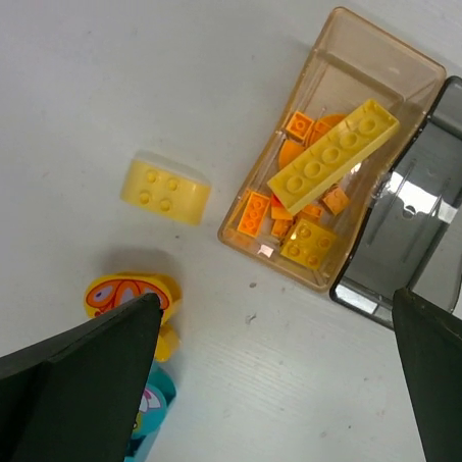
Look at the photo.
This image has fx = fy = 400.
Operator: Poking the yellow lego brick at x=370, y=124 so it drifts toward the yellow block at x=172, y=194: left or right side, as the camera sees it?
Robot: right
Operator: If the yellow block at x=172, y=194 shifted slightly right in the frame, would the horizontal distance between the yellow block at x=172, y=194 and the yellow lego brick at x=370, y=124 shrink?
Robot: yes
